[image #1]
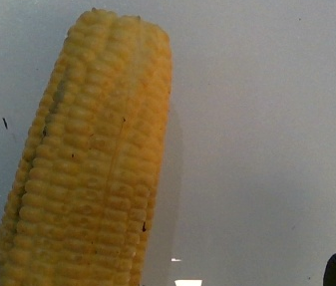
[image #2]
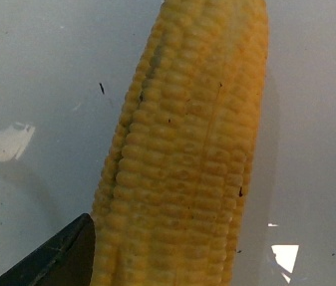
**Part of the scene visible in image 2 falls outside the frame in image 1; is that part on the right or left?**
Left.

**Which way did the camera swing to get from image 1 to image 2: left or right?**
Left.

